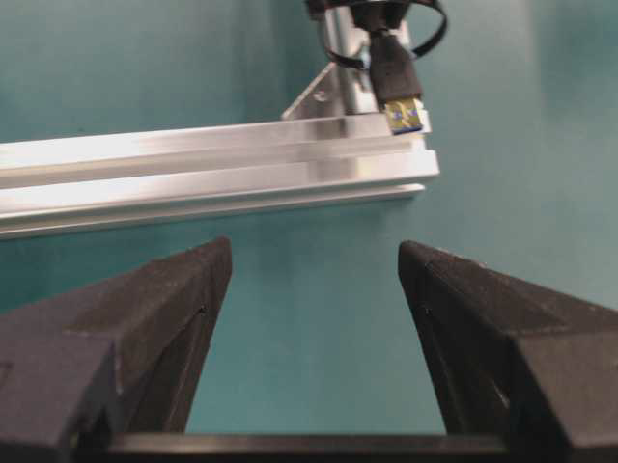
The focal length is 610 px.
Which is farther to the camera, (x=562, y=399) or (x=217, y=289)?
(x=217, y=289)

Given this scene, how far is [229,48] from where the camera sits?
11.10 inches

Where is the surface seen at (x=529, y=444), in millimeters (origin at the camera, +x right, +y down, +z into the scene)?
(34, 32, 91)

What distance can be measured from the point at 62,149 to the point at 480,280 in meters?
0.174

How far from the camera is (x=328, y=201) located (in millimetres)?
259

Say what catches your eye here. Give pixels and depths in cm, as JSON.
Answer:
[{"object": "rail", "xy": [213, 164], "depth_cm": 24.3}, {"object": "plug", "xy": [398, 86], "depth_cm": 22.1}]

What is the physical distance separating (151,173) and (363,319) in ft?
0.345

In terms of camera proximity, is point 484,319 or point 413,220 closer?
point 484,319

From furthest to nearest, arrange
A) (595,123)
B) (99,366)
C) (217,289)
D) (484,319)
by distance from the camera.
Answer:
(595,123) → (217,289) → (484,319) → (99,366)

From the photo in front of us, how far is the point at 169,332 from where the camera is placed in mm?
112

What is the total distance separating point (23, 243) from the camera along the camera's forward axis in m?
0.247

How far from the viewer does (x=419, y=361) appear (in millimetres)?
256

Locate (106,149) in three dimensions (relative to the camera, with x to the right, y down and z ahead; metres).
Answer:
(-0.074, -0.030, 0.237)

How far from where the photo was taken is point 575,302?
109mm

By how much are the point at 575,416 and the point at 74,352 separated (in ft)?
0.220

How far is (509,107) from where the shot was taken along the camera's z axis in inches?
11.56

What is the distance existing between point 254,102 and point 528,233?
13.7cm

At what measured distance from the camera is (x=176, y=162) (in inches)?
9.46
